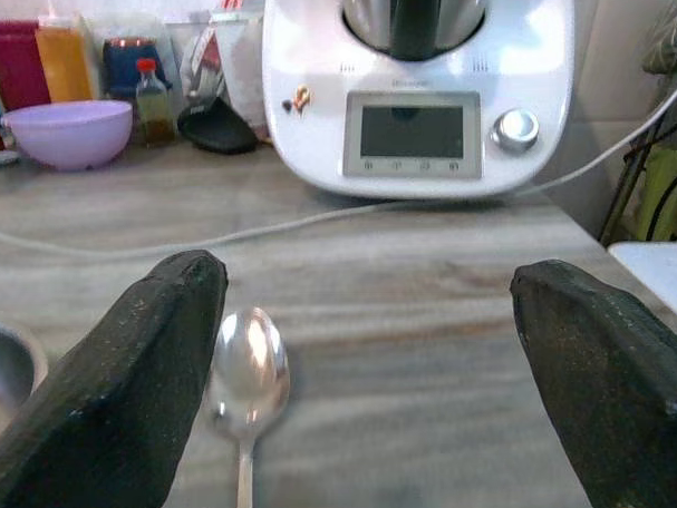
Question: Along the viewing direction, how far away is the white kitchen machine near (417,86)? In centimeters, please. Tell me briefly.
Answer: About 41.6 centimetres.

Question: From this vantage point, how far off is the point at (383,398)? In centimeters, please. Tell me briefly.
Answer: 21.4 centimetres, roughly.

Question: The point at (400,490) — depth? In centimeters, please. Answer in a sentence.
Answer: I'd say 17.3 centimetres.

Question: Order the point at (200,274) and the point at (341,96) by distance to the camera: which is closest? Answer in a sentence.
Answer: The point at (200,274) is closest.

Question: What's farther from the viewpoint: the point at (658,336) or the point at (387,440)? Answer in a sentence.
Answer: The point at (387,440) is further.

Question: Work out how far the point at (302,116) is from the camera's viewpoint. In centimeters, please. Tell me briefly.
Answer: 42.2 centimetres.

